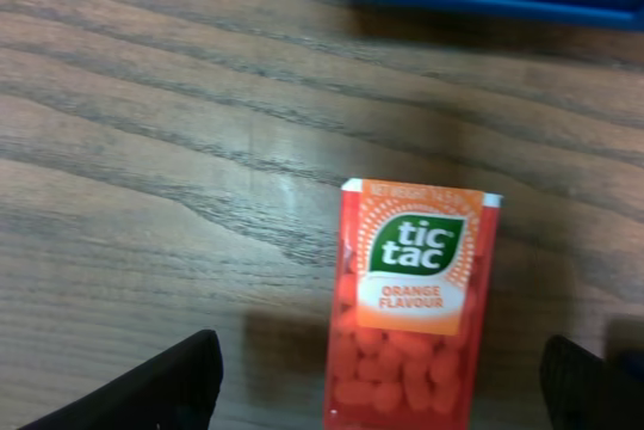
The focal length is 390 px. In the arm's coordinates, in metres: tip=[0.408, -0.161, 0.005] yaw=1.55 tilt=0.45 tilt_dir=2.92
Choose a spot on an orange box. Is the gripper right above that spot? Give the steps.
Orange box: pixel (408, 313)
Going straight down, the gripper lands at: (374, 359)
Gap right in the image ≈ 0.008 m
Gap up in the image ≈ 0.013 m
Image right, in the arm's axes = (cos(yaw), sin(yaw)) = (cos(1.55), sin(1.55)) = (0.021, 1.000)
Image up, in the arm's axes = (-sin(yaw), cos(yaw)) = (-1.000, 0.021)
Move = gap right · image right + gap up · image up = 0.008 · (0.021, 1.000) + 0.013 · (-1.000, 0.021) = (-0.013, 0.008) m
New position = tip + move = (0.408, -0.161) + (-0.013, 0.008) = (0.395, -0.153) m
Distance to move = √((-0.013)² + 0.008²) = 0.015 m
Lined up (within 0.02 m)? 0.015 < 0.02, so yes
